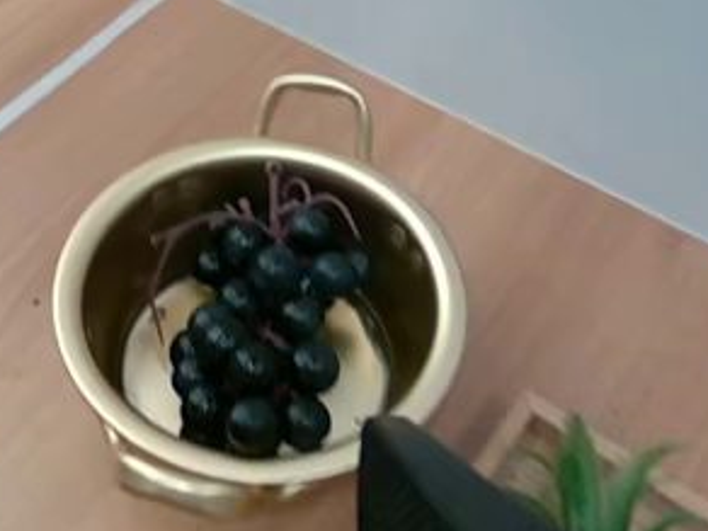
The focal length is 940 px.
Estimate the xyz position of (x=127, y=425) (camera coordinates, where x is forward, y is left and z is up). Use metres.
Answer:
(0.329, 0.080, -0.057)

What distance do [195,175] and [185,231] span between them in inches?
1.07

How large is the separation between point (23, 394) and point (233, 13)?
0.283 m

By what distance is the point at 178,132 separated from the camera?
0.520 metres

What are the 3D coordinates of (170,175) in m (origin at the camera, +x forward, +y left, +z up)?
(0.415, 0.082, 0.040)

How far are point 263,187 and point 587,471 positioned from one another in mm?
181

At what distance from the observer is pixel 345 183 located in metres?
0.420

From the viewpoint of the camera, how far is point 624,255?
0.499 m

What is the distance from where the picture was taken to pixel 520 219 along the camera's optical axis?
0.506m

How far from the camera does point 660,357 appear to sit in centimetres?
46.6

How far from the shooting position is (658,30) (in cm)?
44.2

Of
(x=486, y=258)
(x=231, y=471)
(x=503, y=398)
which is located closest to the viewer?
(x=231, y=471)

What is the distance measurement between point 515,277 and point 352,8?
17.9 cm

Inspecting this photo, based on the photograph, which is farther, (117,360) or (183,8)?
(183,8)

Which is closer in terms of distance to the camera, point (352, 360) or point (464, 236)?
point (352, 360)

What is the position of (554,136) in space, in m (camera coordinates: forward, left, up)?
(0.520, -0.105, 0.069)

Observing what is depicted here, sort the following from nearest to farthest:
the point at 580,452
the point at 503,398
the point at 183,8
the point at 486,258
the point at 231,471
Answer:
1. the point at 231,471
2. the point at 580,452
3. the point at 503,398
4. the point at 486,258
5. the point at 183,8

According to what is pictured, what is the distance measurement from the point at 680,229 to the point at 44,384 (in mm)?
329

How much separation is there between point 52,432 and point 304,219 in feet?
0.481

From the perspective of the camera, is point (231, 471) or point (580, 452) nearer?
point (231, 471)

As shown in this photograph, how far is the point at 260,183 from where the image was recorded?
43.2cm

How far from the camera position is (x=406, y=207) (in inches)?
16.21

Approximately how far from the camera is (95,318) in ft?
1.278
